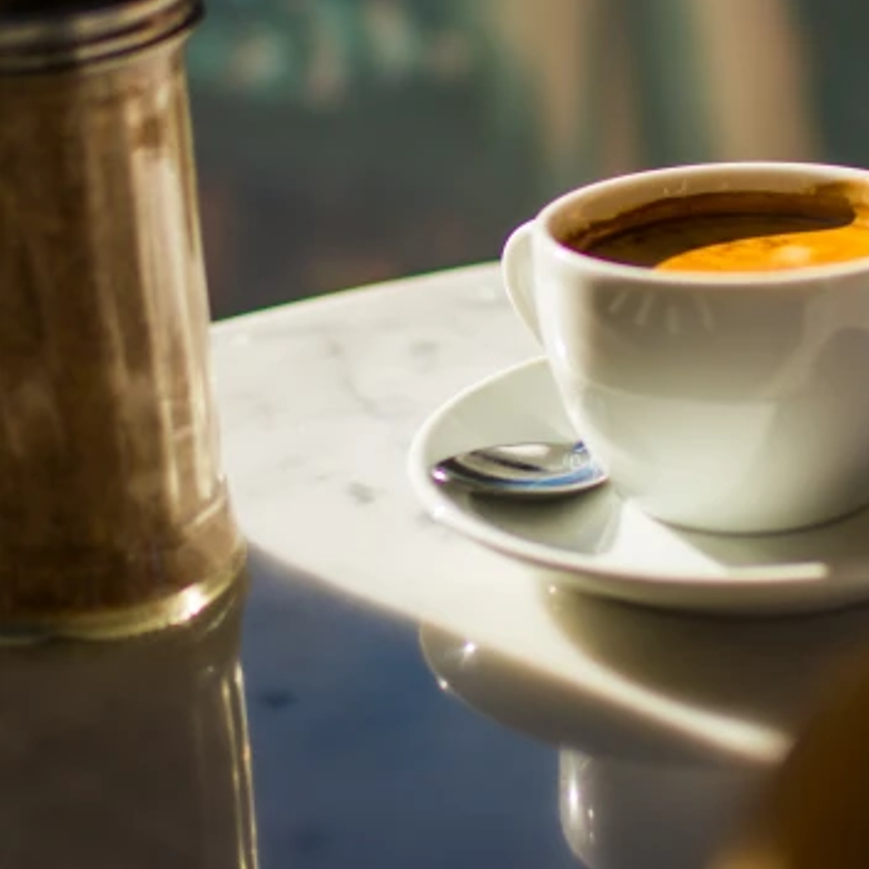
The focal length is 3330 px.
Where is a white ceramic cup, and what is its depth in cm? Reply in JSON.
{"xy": [741, 351], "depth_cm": 69.2}
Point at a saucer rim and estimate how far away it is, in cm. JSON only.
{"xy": [741, 578], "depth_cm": 66.6}
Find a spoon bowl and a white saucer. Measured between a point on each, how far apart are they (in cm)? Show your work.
Spoon bowl: at (522, 470), depth: about 74.1 cm
White saucer: at (860, 556), depth: about 70.9 cm
Offset in the image plane: about 7.5 cm
Depth offset = 74.1 - 70.9 = 3.2 cm
Distance = sqrt(offset in the image plane^2 + depth offset^2) = sqrt(7.5^2 + 3.2^2) = 8.2 cm
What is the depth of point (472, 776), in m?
0.651
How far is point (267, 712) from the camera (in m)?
0.680
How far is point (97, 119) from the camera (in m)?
0.669
